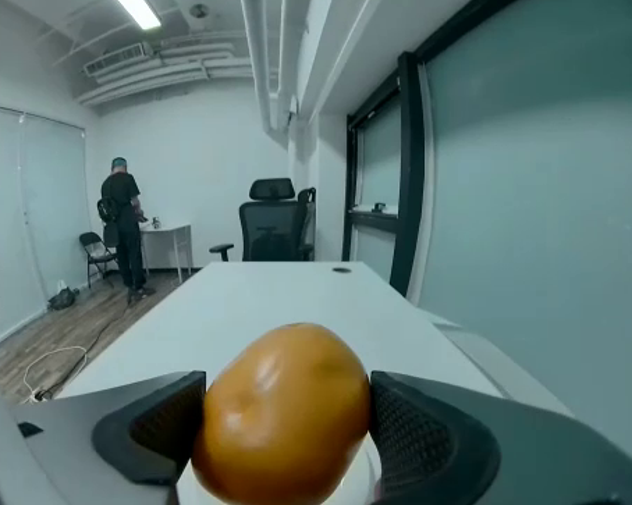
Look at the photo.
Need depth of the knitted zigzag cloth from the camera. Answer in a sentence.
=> I can't find the knitted zigzag cloth in this picture.
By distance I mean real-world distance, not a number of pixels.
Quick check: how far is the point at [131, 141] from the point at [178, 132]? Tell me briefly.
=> Roughly 2.5 feet in a straight line.
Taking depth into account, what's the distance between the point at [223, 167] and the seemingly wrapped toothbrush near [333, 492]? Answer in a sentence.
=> I can't tell, because I don't see any seemingly wrapped toothbrush.
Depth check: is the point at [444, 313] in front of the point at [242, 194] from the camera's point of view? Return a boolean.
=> true
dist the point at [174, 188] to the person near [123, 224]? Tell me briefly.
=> Estimated: 3.4 feet.
